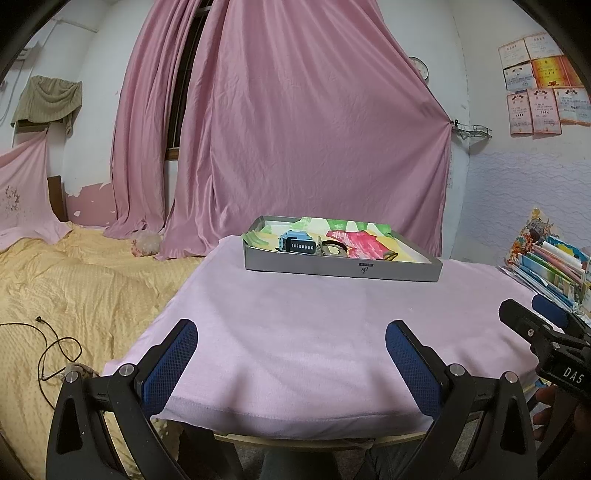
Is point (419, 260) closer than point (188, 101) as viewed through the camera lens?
Yes

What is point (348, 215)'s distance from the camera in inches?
46.24

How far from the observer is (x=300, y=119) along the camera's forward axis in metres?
1.038

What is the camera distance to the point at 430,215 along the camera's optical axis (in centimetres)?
117.5

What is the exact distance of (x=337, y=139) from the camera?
1071 mm

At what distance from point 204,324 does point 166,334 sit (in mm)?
41

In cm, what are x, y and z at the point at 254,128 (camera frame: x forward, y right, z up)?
(102.1, -19.4, 66.2)

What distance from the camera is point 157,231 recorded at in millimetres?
1285

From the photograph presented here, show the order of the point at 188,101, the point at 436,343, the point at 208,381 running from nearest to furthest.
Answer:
the point at 208,381, the point at 436,343, the point at 188,101

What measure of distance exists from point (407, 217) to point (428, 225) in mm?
187

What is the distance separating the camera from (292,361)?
0.179 meters

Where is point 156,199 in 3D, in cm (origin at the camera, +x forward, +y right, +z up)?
(128.0, -89.7, 38.5)

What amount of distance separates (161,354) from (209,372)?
0.096 meters

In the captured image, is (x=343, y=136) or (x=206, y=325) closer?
(x=206, y=325)

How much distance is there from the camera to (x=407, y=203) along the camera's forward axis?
1130 millimetres

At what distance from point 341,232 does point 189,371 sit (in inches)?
18.49

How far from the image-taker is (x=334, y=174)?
3.669ft

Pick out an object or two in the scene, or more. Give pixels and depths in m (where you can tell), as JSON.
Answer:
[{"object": "pink-covered table", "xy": [332, 325], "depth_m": 0.232}, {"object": "blue watch", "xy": [296, 244], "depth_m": 0.342}, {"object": "grey tray", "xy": [344, 266], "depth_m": 0.332}, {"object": "yellow bedspread", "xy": [67, 288]}, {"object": "black cable", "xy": [47, 349]}]
